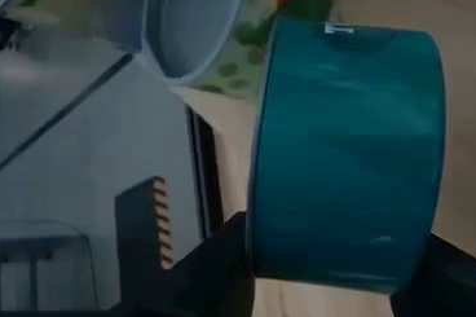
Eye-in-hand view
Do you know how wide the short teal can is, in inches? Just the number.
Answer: 1.4
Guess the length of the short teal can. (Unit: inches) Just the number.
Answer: 2.2
